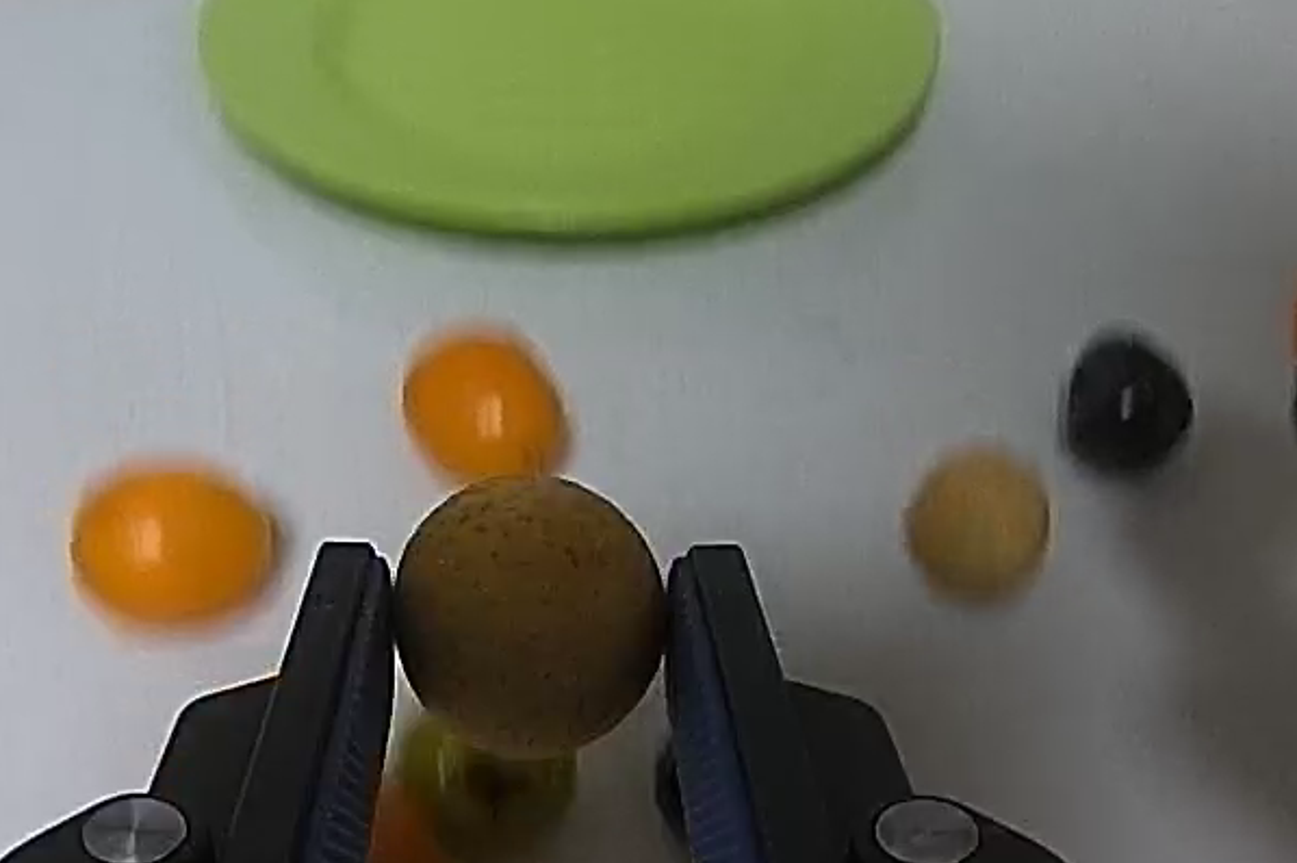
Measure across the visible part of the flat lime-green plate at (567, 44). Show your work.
Actual span ≈ 21.6 cm
Edges: (198, 49), (942, 49)
Span in the image = 942 − 198 = 744 px
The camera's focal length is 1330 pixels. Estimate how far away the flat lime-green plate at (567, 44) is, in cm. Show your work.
Distance = focal length × actual span / span in the image = 1330 × 21.6 / 744 = 38.6 cm
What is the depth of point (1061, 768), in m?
0.212
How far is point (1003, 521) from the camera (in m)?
0.232
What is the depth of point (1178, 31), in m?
0.419
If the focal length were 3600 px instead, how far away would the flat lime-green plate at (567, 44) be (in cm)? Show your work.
Distance = focal length × actual span / span in the image = 3600 × 21.6 / 744 = 104.5 cm
